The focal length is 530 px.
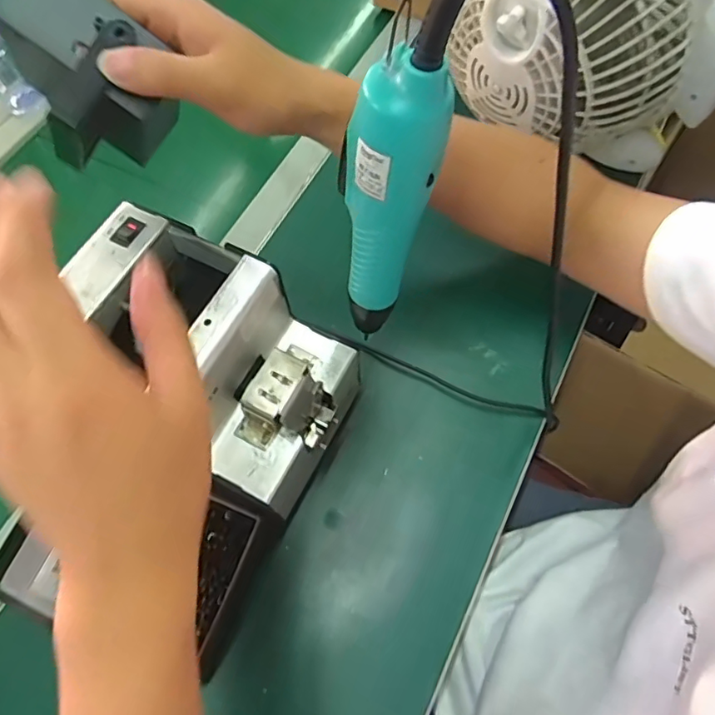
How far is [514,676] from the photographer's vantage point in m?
0.431

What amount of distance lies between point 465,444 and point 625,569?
0.161 meters

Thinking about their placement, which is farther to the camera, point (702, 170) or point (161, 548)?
point (702, 170)

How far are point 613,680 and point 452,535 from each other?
137 millimetres

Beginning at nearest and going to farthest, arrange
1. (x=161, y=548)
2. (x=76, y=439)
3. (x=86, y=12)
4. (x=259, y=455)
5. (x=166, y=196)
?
(x=76, y=439) → (x=161, y=548) → (x=86, y=12) → (x=259, y=455) → (x=166, y=196)

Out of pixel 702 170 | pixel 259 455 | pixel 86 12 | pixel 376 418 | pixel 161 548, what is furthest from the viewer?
pixel 702 170

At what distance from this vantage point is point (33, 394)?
164 millimetres

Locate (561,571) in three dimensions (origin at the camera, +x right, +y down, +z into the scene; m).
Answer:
(0.184, 0.193, 0.490)

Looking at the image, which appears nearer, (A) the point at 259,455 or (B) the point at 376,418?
(A) the point at 259,455

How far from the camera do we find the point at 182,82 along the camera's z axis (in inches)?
10.28

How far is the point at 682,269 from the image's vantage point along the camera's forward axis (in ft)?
1.040

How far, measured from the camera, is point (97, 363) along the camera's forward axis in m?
0.172

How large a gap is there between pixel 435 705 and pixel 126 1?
22.36 inches

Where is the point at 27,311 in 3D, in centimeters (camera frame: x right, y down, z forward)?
(-10.1, -1.4, 16.1)

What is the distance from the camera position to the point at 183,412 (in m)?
0.195

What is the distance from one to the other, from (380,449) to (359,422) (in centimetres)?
2.8

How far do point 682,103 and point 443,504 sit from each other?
1.246 ft

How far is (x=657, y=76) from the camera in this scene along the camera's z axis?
0.403m

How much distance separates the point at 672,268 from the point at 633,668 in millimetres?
256

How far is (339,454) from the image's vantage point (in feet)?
1.395

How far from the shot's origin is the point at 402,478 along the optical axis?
418 millimetres

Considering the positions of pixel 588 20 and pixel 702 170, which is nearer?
pixel 588 20

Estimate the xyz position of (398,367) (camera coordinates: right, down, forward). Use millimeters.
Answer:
(34, 9, 452)
